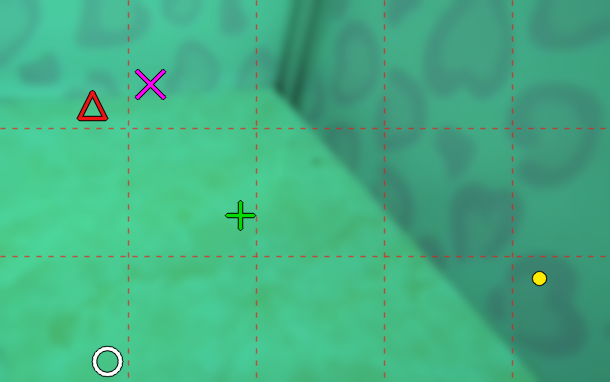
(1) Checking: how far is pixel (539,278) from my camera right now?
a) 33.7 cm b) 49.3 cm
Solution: a
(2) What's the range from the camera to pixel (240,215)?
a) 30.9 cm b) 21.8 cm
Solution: a
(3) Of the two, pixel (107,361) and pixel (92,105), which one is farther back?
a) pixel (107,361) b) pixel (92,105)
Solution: b
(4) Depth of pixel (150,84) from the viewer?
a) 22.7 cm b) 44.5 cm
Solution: b
